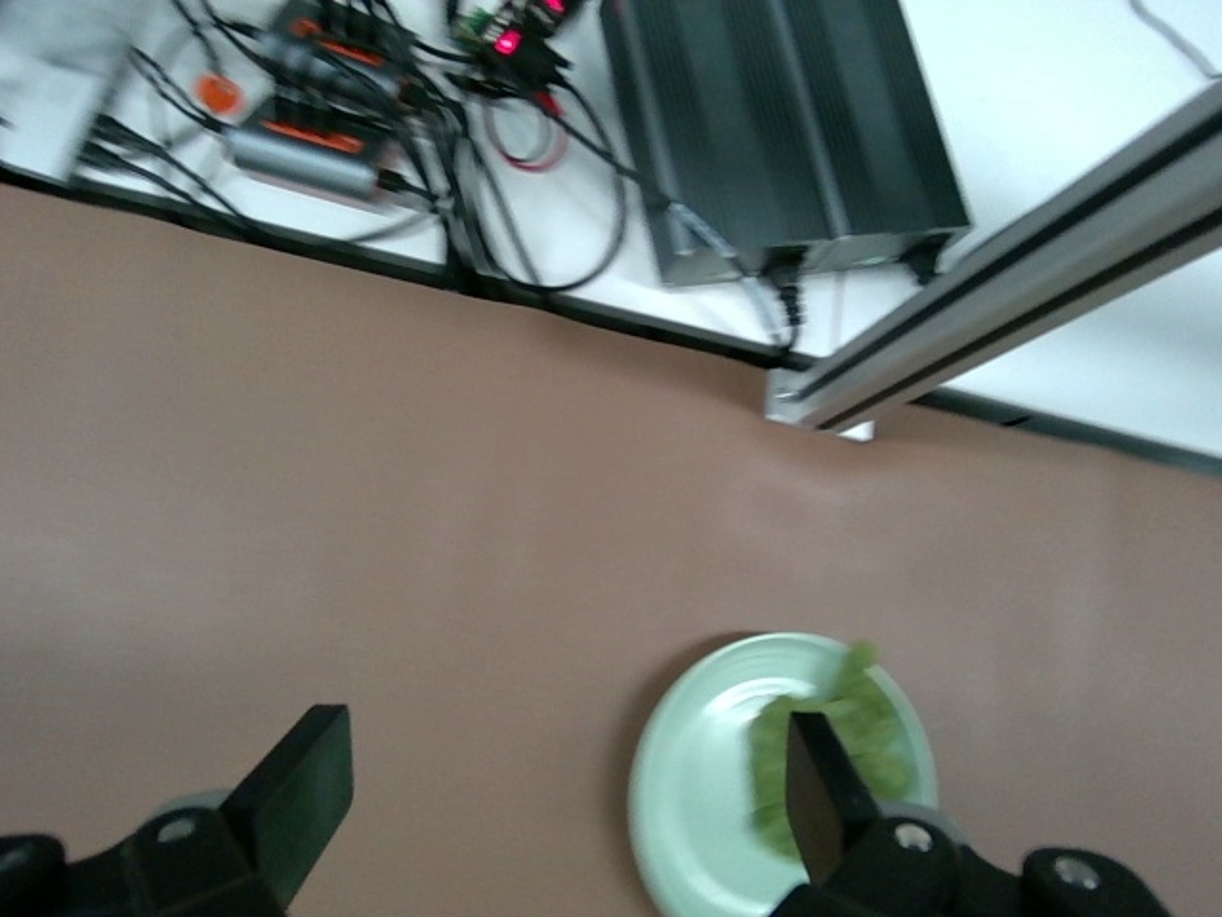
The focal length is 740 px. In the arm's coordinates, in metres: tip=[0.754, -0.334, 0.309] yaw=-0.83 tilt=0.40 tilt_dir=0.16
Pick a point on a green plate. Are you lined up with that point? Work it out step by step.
Green plate: at (697, 784)
Where the gripper would land: (492, 686)
Error right in the image ≈ 0.128 m
Error up in the image ≈ -0.062 m
Image right, in the arm's axes = (cos(yaw), sin(yaw)) = (cos(-0.83), sin(-0.83)) = (0.675, -0.738)
Image up, in the arm's axes = (-sin(yaw), cos(yaw)) = (0.738, 0.675)
Move = error right · image right + error up · image up = 0.128 · (0.675, -0.738) + (-0.062) · (0.738, 0.675) = (0.041, -0.136) m
Goal = tip + move = (0.754, -0.334) + (0.041, -0.136) = (0.795, -0.470) m
Distance to move = √(0.041² + (-0.136)²) = 0.142 m
Lined up (within 0.02 m)? 0.142 ≥ 0.02, so no
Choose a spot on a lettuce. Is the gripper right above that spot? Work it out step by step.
Lettuce: at (869, 711)
Where the gripper would land: (492, 686)
Error right in the image ≈ 0.244 m
Error up in the image ≈ -0.022 m
Image right, in the arm's axes = (cos(yaw), sin(yaw)) = (cos(-0.83), sin(-0.83)) = (0.675, -0.738)
Image up, in the arm's axes = (-sin(yaw), cos(yaw)) = (0.738, 0.675)
Move = error right · image right + error up · image up = 0.244 · (0.675, -0.738) + (-0.022) · (0.738, 0.675) = (0.148, -0.195) m
Goal = tip + move = (0.754, -0.334) + (0.148, -0.195) = (0.902, -0.529) m
Distance to move = √(0.148² + (-0.195)²) = 0.245 m
Lined up (within 0.02 m)? 0.245 ≥ 0.02, so no
